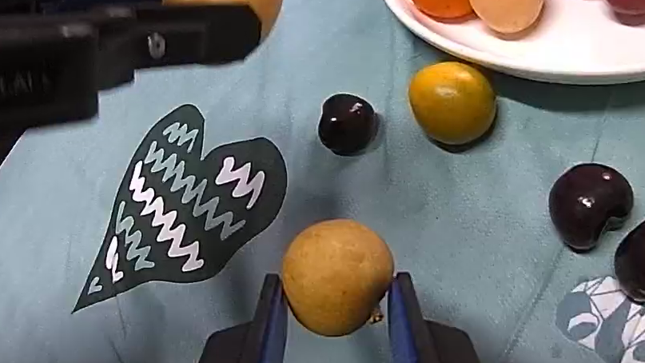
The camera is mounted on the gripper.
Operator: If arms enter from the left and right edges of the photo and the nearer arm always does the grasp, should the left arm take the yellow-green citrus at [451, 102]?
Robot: no
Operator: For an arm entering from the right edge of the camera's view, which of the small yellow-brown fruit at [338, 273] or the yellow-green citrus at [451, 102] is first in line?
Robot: the yellow-green citrus
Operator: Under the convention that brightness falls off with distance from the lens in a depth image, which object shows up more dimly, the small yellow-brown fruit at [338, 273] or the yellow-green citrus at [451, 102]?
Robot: the yellow-green citrus
